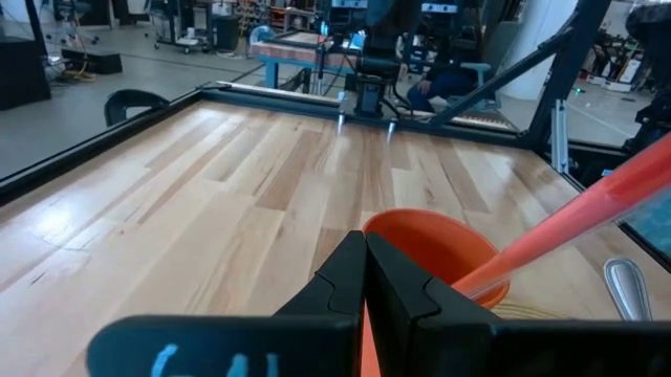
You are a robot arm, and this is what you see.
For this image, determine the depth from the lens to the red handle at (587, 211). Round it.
The red handle at (587, 211) lies at roughly 3 in from the camera.

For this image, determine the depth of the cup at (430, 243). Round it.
The cup at (430, 243) lies at roughly 9 in from the camera.

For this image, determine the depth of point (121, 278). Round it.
Point (121, 278) lies at roughly 11 in from the camera.

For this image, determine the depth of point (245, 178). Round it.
Point (245, 178) lies at roughly 18 in from the camera.

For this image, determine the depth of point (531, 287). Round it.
Point (531, 287) lies at roughly 13 in from the camera.

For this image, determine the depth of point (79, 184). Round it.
Point (79, 184) lies at roughly 16 in from the camera.

